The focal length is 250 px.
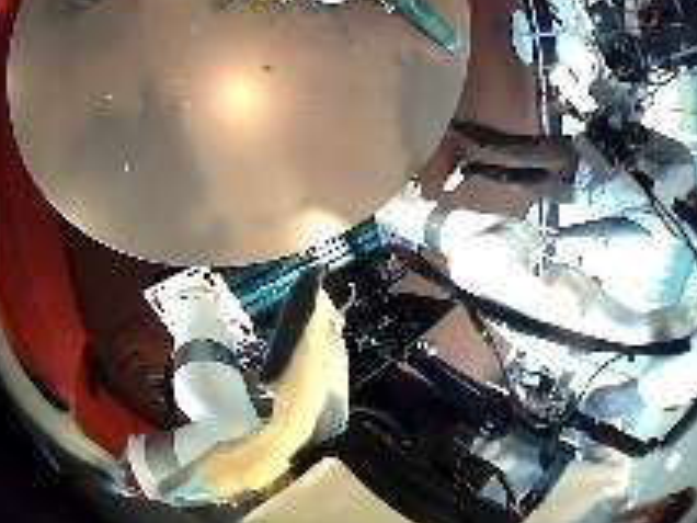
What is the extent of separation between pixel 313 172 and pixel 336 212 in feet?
0.25

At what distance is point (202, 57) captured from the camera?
0.22 metres

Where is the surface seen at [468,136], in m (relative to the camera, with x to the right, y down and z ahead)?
(0.783, -0.793, 1.359)

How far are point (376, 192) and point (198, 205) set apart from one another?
278mm

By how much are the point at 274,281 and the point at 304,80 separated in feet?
1.14

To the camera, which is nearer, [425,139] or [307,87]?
[307,87]

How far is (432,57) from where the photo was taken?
0.35 metres

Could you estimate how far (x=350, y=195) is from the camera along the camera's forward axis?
0.40 metres

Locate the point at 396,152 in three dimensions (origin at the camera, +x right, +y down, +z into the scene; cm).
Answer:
(8.2, -19.1, 40.9)

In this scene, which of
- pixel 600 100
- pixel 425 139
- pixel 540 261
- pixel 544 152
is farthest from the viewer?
pixel 544 152

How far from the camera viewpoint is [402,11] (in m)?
0.28

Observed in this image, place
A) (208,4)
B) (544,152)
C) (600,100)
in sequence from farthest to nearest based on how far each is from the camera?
(544,152)
(208,4)
(600,100)

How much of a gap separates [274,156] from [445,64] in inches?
15.68

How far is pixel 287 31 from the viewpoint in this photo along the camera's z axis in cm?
24.2

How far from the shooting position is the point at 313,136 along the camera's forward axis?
33.1 cm

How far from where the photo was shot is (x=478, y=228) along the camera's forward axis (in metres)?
0.36

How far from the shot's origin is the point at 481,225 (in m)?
0.37

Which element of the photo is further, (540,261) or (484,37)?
(484,37)

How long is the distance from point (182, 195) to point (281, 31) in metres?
0.25

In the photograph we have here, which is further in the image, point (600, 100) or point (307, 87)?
point (307, 87)

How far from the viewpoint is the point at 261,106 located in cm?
28.1

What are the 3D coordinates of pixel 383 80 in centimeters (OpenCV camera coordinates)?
(4.7, -29.5, 33.6)

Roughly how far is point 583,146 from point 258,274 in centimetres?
52.1
